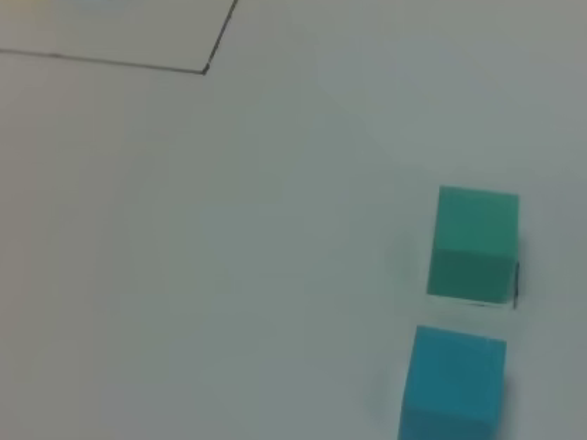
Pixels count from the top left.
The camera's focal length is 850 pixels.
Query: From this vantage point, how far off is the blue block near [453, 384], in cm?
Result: About 36.1 cm.
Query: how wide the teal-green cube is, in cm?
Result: Looks like 4.0 cm.
